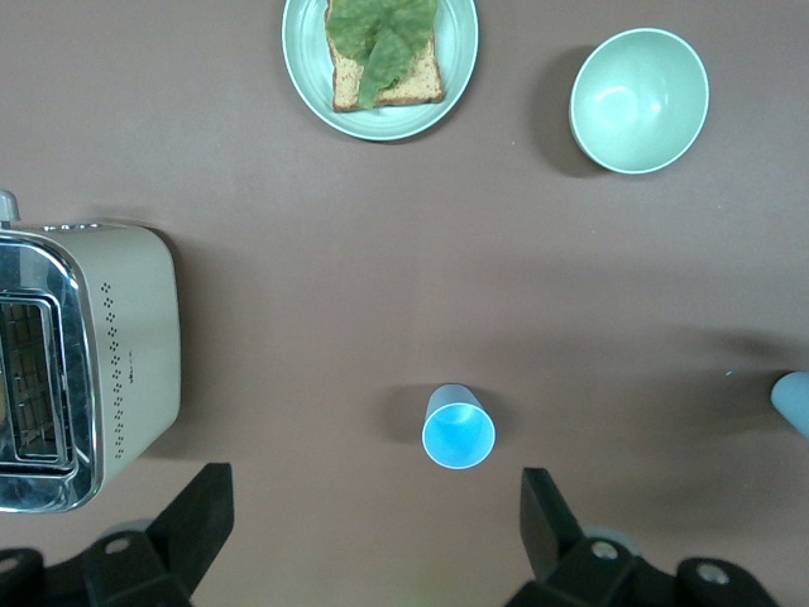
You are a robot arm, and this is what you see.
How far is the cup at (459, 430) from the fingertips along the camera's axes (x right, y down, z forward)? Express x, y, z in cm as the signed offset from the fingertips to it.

(7.2, 8.4, 42.3)

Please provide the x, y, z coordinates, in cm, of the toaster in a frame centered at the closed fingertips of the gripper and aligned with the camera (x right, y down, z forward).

(-25.5, -7.8, 23.9)

